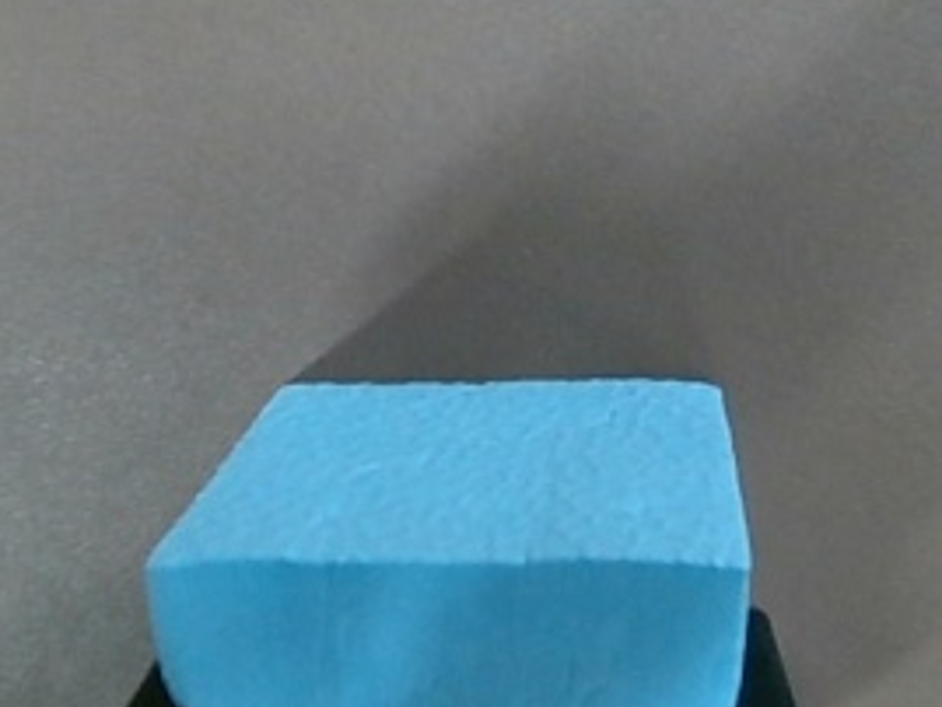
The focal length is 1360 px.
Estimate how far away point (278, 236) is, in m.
0.185
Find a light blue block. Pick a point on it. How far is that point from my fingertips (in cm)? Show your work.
Where the fingertips would meet: pixel (472, 673), depth ≈ 16.4 cm
Light blue block: pixel (449, 610), depth ≈ 12.8 cm
Forward = object depth - fingertip depth = 12.8 - 16.4 = -3.6 cm
Right of the fingertips ≈ 0.0 cm
Down from the fingertips ≈ -1.9 cm
Total distance = √(forward² + right² + down²) = √((-3.6)² + 0.0² + (-1.9)²) = 4.1 cm
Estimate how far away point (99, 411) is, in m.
0.189
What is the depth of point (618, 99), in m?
0.181
